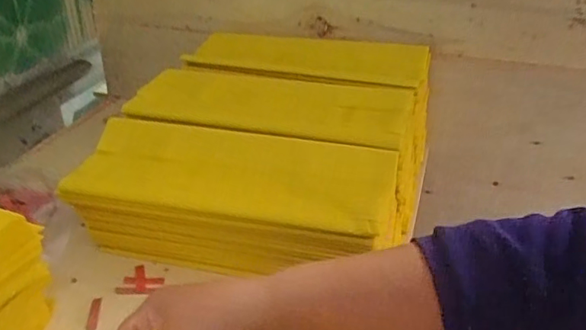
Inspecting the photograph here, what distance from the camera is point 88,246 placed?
2.159ft

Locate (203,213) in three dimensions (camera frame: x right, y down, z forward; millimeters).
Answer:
(-95, 51, 563)

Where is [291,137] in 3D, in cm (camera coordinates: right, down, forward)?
(-0.2, -3.2, 62.3)

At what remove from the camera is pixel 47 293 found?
584 mm

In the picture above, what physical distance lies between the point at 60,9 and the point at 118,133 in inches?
16.31

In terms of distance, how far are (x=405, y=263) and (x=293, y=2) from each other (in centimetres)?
64.8

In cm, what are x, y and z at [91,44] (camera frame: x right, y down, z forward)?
(-39.8, -23.8, 106.5)

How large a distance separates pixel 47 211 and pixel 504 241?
1.816ft

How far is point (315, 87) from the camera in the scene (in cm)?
75.0

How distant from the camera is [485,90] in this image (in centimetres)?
87.2

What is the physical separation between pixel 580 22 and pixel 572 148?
20.1 centimetres

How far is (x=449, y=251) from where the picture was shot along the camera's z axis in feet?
1.102

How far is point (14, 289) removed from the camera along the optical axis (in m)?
0.489

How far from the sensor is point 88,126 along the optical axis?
1.030 metres

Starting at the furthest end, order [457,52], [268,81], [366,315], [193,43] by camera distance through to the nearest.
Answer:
[193,43], [457,52], [268,81], [366,315]

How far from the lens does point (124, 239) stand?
64.1cm

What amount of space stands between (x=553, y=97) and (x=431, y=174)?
0.802 feet

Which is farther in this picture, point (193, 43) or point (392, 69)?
point (193, 43)

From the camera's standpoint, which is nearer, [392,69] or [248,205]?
[248,205]

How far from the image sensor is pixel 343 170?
1.946ft

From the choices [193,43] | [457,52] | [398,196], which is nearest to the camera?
[398,196]

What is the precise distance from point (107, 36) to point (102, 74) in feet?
0.270

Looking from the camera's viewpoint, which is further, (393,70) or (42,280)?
(393,70)
